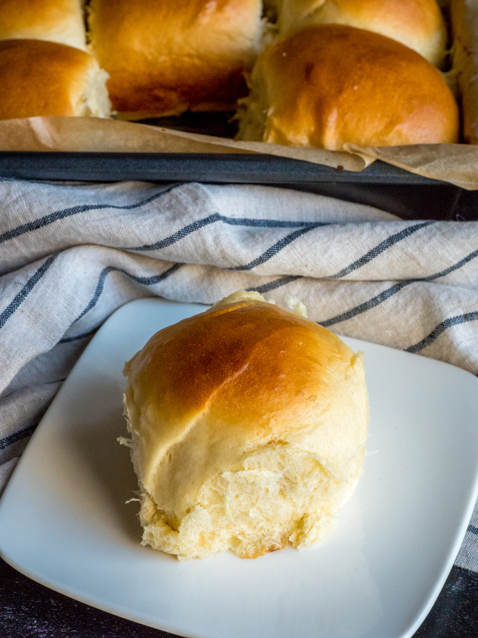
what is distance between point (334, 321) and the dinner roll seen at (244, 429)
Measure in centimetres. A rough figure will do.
approximately 11 centimeters
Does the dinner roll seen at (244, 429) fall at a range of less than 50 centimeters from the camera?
yes
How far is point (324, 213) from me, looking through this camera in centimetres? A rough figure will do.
approximately 38 centimeters
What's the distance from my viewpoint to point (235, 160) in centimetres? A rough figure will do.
approximately 36 centimeters
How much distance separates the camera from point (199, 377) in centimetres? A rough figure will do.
approximately 27 centimeters
